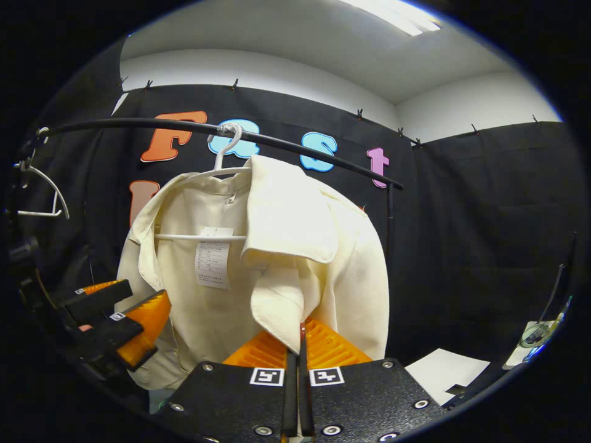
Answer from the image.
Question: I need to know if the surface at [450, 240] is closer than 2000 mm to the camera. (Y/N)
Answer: Y.

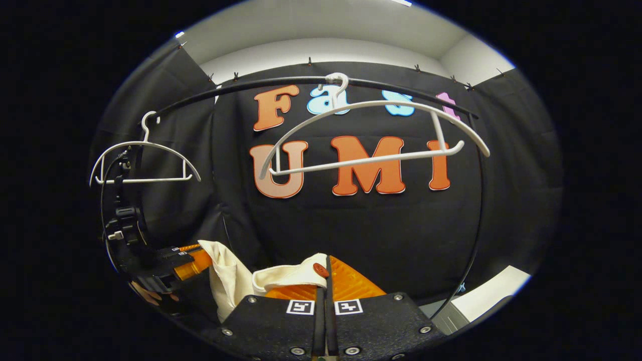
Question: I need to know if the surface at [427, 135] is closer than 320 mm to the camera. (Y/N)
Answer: N.

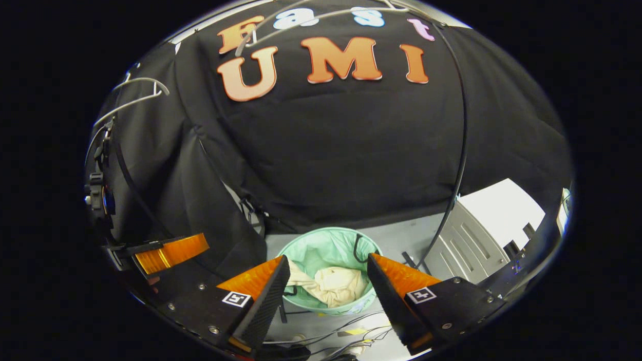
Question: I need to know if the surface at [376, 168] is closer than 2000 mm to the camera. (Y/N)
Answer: Y.

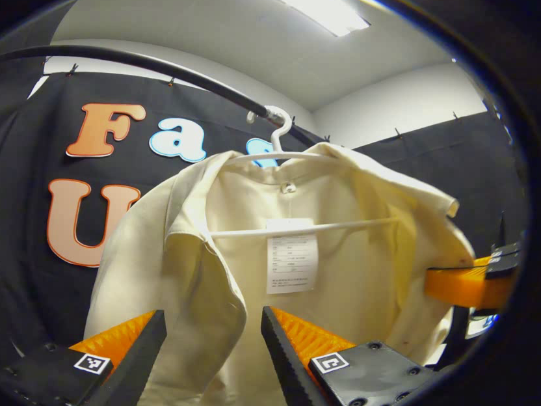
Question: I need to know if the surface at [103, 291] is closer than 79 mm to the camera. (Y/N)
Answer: N.

